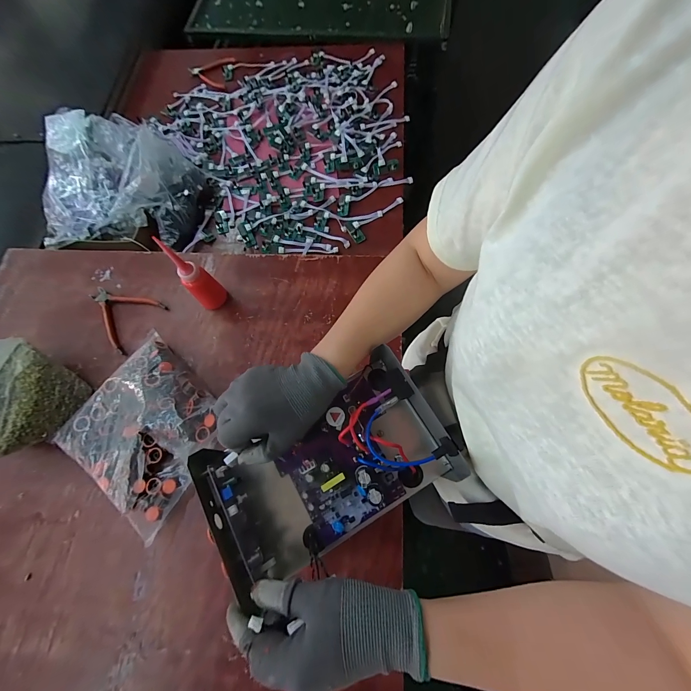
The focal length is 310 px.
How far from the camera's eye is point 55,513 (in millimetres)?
466

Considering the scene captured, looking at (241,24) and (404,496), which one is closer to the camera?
(404,496)

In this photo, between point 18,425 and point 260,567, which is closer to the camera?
point 260,567

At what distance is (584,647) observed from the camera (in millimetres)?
222

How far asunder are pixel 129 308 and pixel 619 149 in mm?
677

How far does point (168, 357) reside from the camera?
50.9 centimetres

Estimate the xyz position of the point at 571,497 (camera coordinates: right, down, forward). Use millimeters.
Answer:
(139, 94, 189)

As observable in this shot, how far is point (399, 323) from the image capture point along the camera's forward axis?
33.8 centimetres

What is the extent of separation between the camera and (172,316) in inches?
22.12

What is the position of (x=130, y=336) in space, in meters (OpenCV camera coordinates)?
(-0.388, -0.017, 0.554)

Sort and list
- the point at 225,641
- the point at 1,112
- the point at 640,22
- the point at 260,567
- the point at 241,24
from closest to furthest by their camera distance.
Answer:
the point at 640,22, the point at 260,567, the point at 225,641, the point at 1,112, the point at 241,24

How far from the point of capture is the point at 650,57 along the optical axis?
133mm

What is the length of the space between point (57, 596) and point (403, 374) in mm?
576

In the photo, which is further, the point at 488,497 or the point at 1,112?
the point at 1,112

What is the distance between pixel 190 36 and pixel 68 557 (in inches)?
55.36

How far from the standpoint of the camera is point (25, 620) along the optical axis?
43.0 cm

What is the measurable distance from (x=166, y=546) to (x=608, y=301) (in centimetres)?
57.8

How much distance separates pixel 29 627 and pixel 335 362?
1.898 feet

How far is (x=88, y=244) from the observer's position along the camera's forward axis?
0.67m

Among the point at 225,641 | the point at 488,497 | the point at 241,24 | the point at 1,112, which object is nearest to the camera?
the point at 488,497

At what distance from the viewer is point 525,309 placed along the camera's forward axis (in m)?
0.19

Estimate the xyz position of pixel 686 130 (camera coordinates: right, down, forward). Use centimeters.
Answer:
(14.6, -9.2, 13.2)

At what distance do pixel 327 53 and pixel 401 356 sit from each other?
95.2 centimetres
